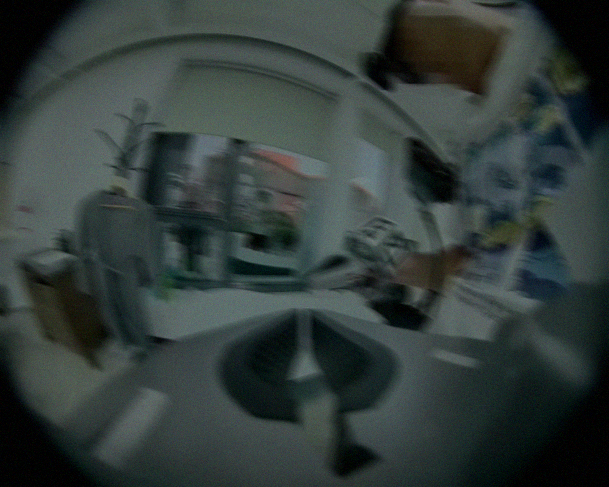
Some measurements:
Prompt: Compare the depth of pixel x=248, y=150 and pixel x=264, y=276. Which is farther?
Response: Pixel x=264, y=276.

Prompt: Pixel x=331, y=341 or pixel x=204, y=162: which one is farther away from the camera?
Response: Pixel x=204, y=162.

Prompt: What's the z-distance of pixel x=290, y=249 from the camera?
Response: 53.4 inches.

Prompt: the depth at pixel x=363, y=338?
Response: 2.5 inches.

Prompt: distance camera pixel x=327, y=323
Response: 3.2 inches.

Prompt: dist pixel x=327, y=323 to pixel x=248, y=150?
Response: 52.4 inches.

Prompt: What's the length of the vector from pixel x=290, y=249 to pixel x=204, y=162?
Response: 42.1 inches.

